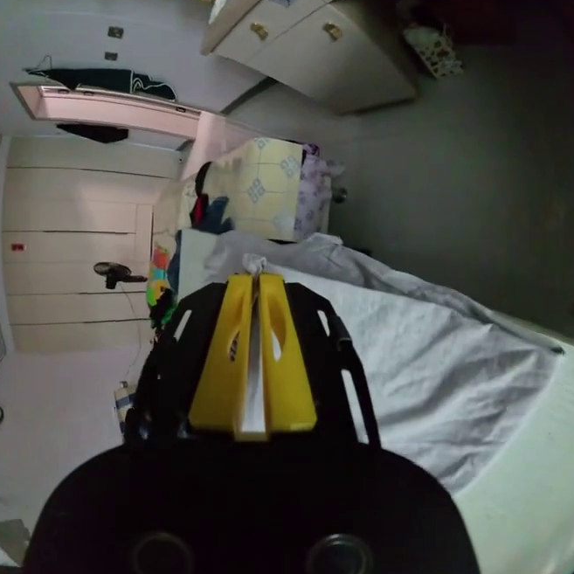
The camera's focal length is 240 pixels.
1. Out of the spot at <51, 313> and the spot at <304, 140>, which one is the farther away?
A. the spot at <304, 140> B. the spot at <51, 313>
B. the spot at <51, 313>
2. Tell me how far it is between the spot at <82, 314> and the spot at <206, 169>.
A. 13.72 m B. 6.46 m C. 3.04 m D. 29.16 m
C. 3.04 m
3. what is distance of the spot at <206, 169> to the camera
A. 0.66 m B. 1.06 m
B. 1.06 m
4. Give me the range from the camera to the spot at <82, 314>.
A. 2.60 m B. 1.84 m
A. 2.60 m
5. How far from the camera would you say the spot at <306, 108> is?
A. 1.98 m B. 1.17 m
B. 1.17 m
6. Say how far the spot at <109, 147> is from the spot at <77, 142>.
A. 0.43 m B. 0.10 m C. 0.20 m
A. 0.43 m
